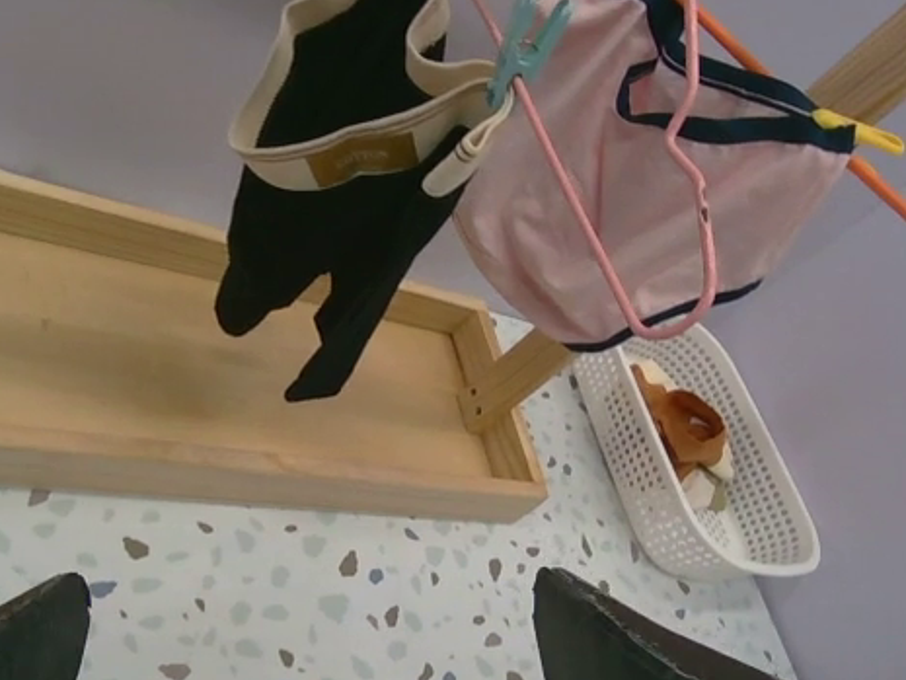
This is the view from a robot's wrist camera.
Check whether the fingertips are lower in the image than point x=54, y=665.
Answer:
Nope
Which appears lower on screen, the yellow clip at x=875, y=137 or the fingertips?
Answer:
The fingertips
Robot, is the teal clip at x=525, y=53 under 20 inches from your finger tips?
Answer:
Yep
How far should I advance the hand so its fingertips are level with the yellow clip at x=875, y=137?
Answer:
12.7 inches
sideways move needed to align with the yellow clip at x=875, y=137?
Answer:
Right 11.7 inches
